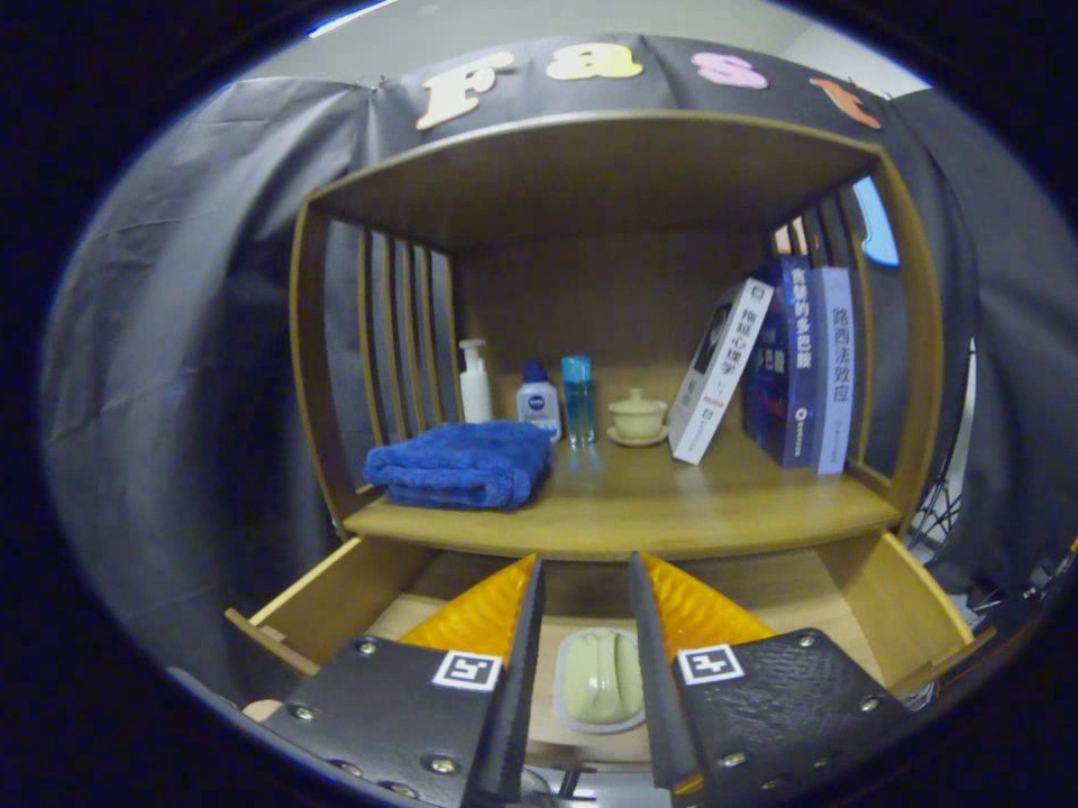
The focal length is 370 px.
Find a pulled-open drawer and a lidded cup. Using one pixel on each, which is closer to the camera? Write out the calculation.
Pulled-open drawer: pixel (331, 606), depth ≈ 24.0 cm
Lidded cup: pixel (636, 416), depth ≈ 47.9 cm
Comparison: 24.0 < 47.9
Answer: pulled-open drawer
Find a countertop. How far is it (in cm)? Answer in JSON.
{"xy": [646, 505], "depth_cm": 33.2}
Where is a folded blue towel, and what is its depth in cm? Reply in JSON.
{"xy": [460, 464], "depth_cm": 32.8}
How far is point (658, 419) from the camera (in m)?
0.489
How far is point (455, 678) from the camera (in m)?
0.057
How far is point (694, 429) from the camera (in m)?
0.415
